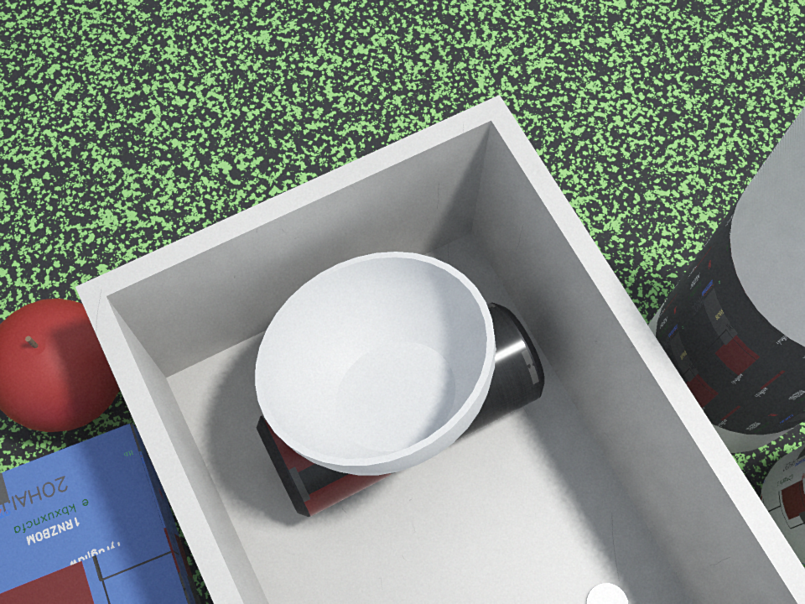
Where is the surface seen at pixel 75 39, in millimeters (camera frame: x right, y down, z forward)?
(-195, -156, 595)

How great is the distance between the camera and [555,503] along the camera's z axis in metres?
0.50

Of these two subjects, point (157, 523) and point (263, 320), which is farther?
point (263, 320)

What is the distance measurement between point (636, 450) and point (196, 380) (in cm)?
22.3

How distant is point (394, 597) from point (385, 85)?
0.29 metres

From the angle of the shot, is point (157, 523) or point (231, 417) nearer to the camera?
point (157, 523)

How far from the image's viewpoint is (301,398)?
44.9cm

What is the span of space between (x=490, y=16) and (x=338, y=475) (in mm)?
303

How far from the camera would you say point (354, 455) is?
0.43 m

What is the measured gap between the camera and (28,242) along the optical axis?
54.8 cm

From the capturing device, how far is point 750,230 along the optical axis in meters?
0.36

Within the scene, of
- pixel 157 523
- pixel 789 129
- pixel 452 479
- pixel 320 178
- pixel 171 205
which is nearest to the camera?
pixel 789 129

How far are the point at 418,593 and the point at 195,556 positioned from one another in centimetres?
14.5

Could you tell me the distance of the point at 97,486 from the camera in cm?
46.7

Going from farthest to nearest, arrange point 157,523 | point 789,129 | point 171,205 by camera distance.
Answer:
1. point 171,205
2. point 157,523
3. point 789,129

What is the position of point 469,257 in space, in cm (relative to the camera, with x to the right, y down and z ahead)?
(3.6, -2.4, 54.4)

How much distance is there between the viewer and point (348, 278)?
457 mm

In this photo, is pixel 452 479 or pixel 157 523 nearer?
pixel 157 523

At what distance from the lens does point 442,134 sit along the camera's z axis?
438 millimetres

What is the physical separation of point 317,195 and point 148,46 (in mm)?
229

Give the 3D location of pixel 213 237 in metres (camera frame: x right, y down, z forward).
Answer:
(-0.079, -0.027, 0.419)

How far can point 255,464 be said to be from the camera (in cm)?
50.3

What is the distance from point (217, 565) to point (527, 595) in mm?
175
